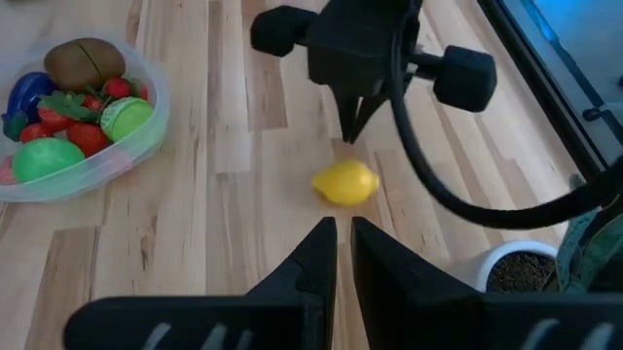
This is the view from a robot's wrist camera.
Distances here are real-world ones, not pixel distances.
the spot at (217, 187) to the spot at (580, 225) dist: 10.8 in.
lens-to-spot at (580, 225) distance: 5.4 in.
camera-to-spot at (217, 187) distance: 12.2 in.
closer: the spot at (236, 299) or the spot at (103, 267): The spot at (236, 299).
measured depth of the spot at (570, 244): 5.5 in.
